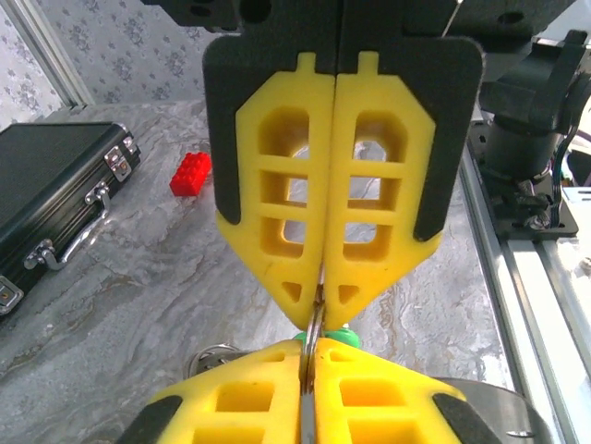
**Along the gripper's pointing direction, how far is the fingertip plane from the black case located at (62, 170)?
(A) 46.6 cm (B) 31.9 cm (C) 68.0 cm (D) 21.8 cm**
B

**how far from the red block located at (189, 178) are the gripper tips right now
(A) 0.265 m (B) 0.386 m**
B

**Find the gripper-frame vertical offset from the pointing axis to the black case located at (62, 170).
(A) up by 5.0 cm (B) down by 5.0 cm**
B

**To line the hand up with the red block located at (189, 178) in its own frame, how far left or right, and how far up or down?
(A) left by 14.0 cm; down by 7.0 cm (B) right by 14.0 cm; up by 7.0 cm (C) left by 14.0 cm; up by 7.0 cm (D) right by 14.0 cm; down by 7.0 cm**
A

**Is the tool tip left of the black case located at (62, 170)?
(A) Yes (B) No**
B

